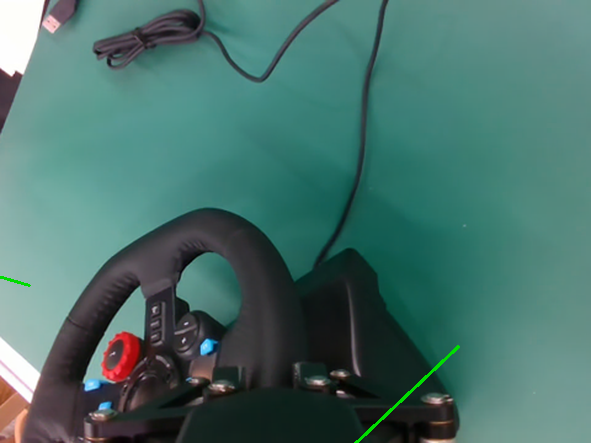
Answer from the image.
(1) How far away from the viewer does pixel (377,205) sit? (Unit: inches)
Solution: 17.4
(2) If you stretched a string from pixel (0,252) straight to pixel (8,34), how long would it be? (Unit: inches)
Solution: 9.2
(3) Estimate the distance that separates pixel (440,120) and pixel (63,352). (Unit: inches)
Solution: 12.7
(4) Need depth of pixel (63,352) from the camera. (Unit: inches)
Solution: 15.8
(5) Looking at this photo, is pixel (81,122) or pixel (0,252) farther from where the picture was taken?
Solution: pixel (0,252)
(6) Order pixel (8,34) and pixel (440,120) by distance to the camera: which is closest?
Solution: pixel (440,120)
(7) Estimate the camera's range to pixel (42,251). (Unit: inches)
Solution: 22.9
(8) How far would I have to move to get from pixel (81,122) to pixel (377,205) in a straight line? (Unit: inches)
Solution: 11.4
